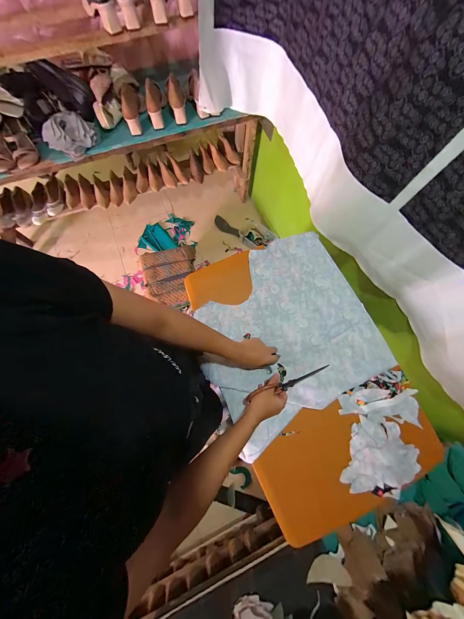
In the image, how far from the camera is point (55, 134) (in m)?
0.863

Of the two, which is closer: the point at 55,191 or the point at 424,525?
the point at 424,525

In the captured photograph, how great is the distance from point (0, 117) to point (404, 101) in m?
1.418

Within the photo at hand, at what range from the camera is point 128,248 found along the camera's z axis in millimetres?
1527

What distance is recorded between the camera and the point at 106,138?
89.9cm

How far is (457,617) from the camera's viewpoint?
345mm

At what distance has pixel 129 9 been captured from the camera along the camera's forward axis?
0.707m

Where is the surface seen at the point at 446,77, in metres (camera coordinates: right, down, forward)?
(0.390, -0.423, 0.380)

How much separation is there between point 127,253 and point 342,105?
1434 millimetres

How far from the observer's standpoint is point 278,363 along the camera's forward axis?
0.578 meters

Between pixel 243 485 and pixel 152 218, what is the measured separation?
184.0cm

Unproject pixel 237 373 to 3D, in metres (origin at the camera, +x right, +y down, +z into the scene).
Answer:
(0.015, 0.173, 0.561)

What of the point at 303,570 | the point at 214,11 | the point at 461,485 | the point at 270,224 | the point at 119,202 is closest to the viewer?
the point at 303,570

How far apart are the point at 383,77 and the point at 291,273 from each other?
0.482 metres

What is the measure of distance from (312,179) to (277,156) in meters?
0.518

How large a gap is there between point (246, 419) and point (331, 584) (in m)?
0.537

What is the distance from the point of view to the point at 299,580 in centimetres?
54.2

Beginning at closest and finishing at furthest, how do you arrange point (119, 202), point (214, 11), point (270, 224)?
point (214, 11)
point (119, 202)
point (270, 224)

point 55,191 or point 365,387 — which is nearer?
point 365,387

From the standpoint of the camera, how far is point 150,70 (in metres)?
1.101

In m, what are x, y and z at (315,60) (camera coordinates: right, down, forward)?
(0.269, -0.803, 0.674)

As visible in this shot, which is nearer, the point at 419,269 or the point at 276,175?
the point at 419,269

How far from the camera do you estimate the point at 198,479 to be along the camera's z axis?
35.3cm
